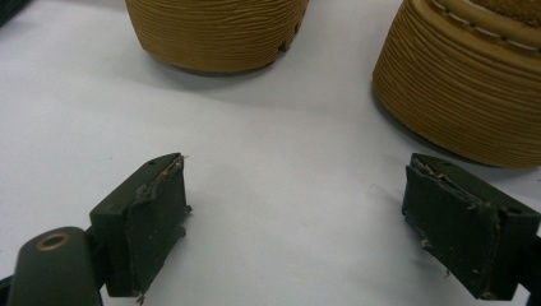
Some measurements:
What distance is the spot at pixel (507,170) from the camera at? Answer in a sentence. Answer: The depth is 11.4 centimeters.
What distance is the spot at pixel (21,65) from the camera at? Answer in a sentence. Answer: The depth is 14.8 centimeters.
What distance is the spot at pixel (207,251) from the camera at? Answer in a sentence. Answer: The depth is 9.6 centimeters.
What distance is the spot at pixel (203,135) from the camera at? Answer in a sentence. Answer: The depth is 12.3 centimeters.
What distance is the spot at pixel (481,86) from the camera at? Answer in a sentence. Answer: The depth is 9.0 centimeters.
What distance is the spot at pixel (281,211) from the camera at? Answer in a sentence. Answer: The depth is 10.4 centimeters.
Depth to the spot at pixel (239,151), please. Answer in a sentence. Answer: I'd estimate 11.8 centimeters.
